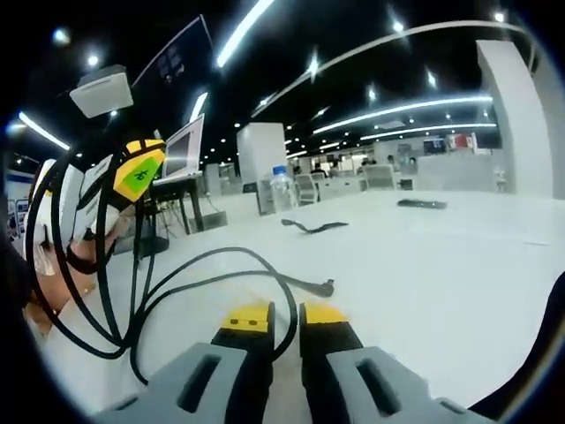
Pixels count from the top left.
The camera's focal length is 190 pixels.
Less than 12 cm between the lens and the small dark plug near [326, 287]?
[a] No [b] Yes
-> [a]
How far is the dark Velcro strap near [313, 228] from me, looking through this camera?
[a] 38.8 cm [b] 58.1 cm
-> [a]
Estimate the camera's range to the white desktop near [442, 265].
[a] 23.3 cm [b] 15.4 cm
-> [b]
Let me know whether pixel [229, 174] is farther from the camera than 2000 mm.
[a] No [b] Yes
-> [b]
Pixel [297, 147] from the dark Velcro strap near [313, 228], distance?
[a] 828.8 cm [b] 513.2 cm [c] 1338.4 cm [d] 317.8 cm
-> [b]
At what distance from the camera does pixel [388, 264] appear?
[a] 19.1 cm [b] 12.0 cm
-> [a]
